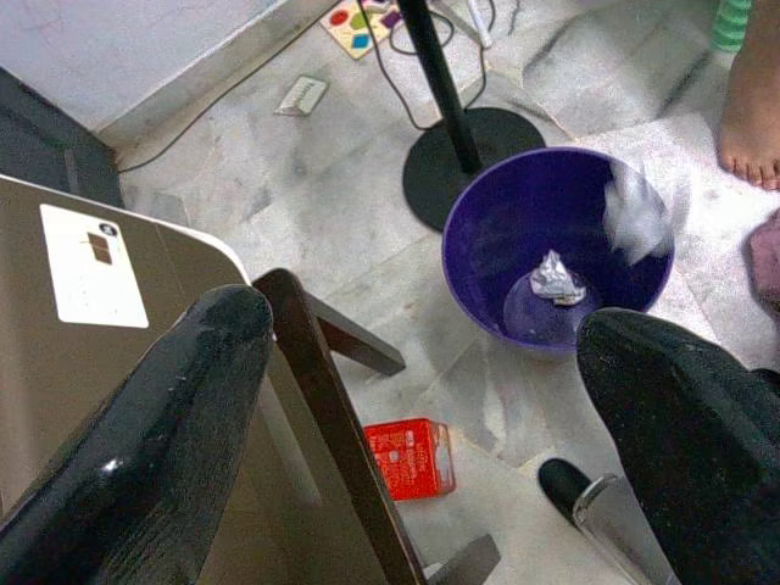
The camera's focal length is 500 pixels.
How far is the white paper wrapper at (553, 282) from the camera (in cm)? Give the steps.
Actual size ≈ 8.5 cm
Endpoints: (540, 266), (571, 305)
Apparent size = √((571 - 540)² + (305 - 266)²) = 50 px
Distance = focal length · actual size / apparent size = 500 · 8.5 / 50 = 85.0 cm
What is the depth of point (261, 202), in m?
1.130
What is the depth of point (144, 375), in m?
0.066
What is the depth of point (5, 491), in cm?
20.2
